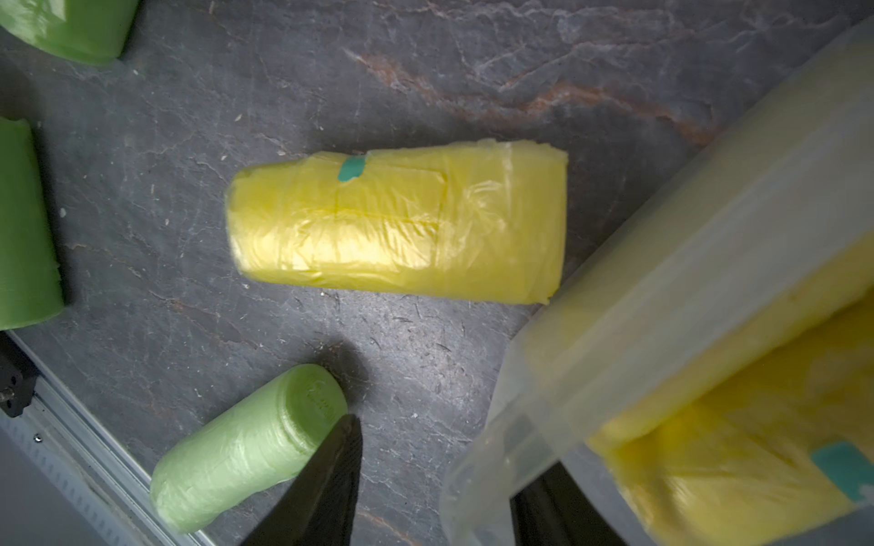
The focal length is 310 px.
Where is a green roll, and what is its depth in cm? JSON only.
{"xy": [253, 448], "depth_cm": 16.4}
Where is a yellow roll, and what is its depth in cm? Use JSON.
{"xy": [444, 220], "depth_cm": 10.8}
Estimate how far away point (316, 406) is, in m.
0.170
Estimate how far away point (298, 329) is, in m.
0.198
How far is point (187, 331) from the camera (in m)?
0.226
